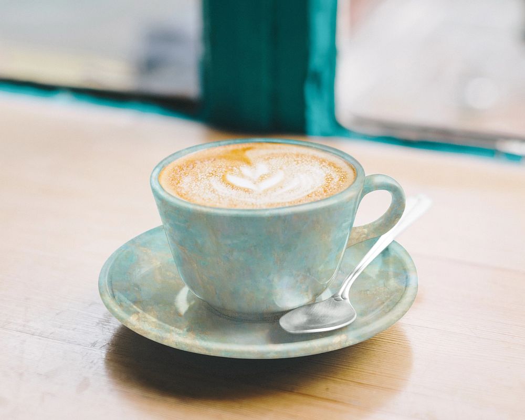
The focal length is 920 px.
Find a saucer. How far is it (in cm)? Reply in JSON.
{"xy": [214, 334], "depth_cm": 44.4}
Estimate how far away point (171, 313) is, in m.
0.462
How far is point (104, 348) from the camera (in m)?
0.461
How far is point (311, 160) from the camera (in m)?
0.495
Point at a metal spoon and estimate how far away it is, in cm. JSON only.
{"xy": [339, 300], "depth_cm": 46.1}
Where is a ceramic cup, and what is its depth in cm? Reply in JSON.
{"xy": [268, 241], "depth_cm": 42.6}
